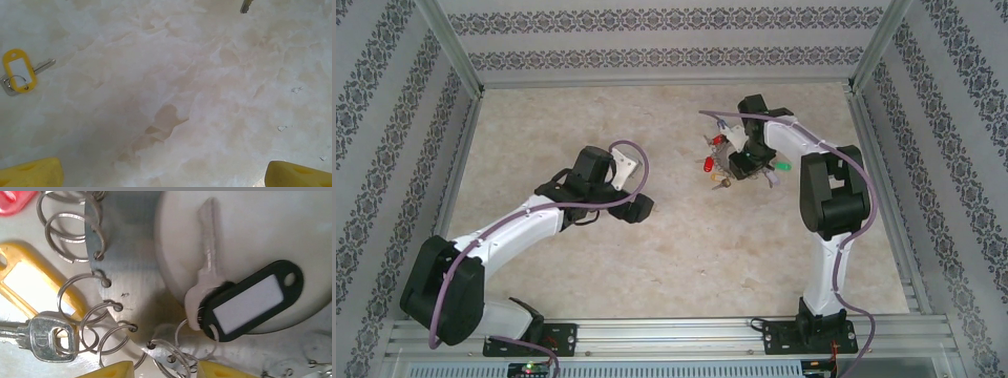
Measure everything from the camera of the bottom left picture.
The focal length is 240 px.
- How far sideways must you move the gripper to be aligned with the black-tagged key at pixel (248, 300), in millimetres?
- right: 34 millimetres
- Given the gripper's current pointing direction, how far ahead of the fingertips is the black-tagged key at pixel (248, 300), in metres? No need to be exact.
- 0.02 metres
